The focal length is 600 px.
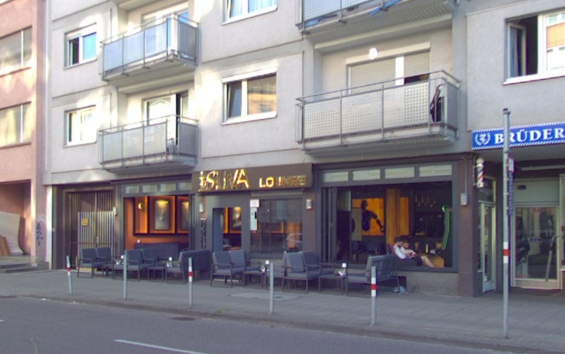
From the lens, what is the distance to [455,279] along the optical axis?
1390 centimetres

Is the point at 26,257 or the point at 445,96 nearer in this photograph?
the point at 445,96

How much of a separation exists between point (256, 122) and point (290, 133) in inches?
43.6

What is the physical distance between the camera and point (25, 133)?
22.6 meters

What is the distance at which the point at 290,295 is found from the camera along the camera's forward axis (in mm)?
14135

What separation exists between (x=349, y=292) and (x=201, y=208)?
5.26 meters

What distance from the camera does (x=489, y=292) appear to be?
586 inches

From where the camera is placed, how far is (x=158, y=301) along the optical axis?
13.4 meters

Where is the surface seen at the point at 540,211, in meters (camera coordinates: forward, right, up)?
(19.44, 7.68, -1.04)

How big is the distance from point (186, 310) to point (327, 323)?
3.20 metres

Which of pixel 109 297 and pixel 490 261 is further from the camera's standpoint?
pixel 490 261

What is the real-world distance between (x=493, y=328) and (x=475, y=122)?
5145 mm

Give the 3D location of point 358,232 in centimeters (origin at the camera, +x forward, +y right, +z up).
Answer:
(1748, 210, -153)

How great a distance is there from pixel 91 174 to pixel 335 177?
9.16 metres

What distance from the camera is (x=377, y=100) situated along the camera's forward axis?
1392cm

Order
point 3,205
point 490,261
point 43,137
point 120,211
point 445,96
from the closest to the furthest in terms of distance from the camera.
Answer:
point 445,96 → point 490,261 → point 120,211 → point 43,137 → point 3,205

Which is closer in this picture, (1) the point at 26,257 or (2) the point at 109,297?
(2) the point at 109,297

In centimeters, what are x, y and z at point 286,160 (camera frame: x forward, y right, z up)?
(1614, 6, 39)

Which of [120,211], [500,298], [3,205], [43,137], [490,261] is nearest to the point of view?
[500,298]

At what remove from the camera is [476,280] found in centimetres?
1366

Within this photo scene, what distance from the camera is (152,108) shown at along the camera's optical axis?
20.2m

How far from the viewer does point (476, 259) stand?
13.7 metres

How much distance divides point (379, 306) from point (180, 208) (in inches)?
450
